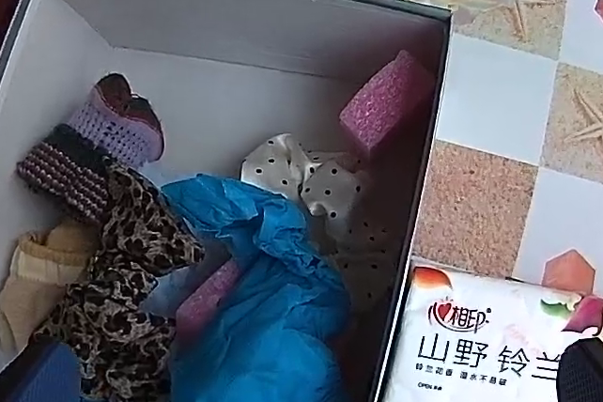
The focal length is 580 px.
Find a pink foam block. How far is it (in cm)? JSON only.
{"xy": [395, 94], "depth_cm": 24.2}
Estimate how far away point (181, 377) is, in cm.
20.3
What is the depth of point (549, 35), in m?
0.308
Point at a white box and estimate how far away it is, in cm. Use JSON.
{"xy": [239, 59], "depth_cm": 31.9}
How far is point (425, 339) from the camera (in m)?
0.229
